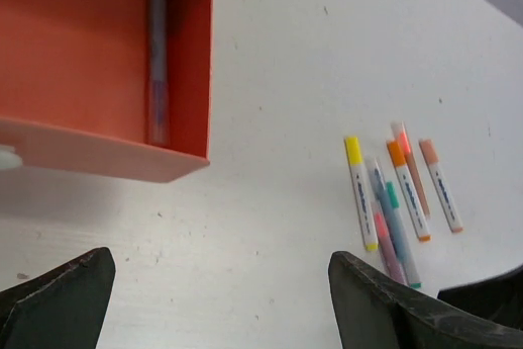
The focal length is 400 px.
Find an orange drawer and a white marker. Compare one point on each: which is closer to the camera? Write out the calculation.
Orange drawer: pixel (33, 54), depth ~ 21.5 cm
White marker: pixel (426, 145), depth ~ 48.5 cm
Depths: 21.5 < 48.5
Answer: orange drawer
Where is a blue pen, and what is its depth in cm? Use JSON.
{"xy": [384, 190], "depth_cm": 43.3}
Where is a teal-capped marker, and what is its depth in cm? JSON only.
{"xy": [393, 217], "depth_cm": 43.5}
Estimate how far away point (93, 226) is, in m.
0.292
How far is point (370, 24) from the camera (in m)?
0.478
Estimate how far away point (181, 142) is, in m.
0.221
